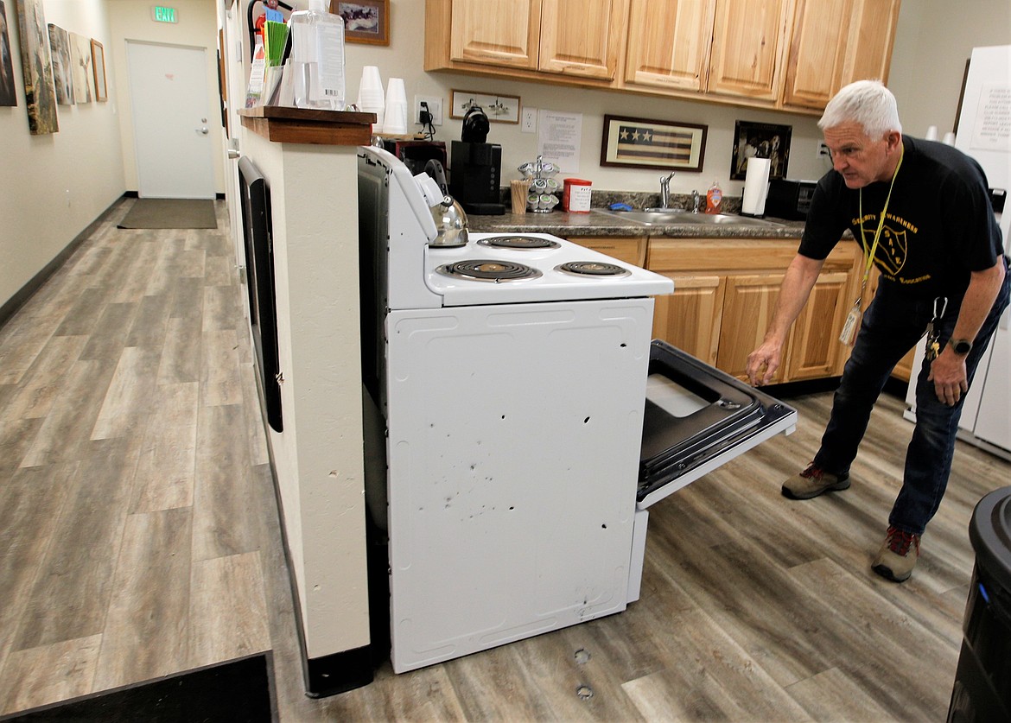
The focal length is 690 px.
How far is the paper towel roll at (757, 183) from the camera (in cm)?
377.1
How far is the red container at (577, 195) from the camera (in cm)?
333.4
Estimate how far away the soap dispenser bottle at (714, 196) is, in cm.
378.5
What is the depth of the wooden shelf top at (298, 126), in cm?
120.8
